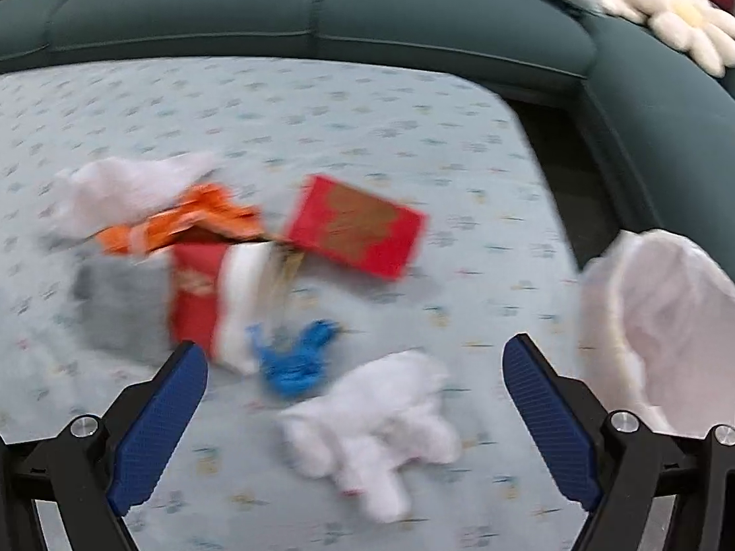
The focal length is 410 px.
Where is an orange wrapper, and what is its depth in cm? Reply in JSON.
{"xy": [178, 227], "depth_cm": 24.3}
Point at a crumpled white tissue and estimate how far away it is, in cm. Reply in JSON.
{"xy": [377, 425], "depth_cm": 22.7}
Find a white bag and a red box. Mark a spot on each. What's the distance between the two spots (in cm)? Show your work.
White bag: at (119, 187), depth: about 28.4 cm
Red box: at (357, 233), depth: about 28.8 cm
Gap in the image plane: about 19.2 cm
Depth gap = 28.8 - 28.4 = 0.4 cm
Total distance = sqrt(gap in the image plane^2 + depth gap^2) = sqrt(19.2^2 + 0.4^2) = 19.2 cm
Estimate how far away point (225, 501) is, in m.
0.195
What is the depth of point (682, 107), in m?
0.662
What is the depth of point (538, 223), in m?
0.355
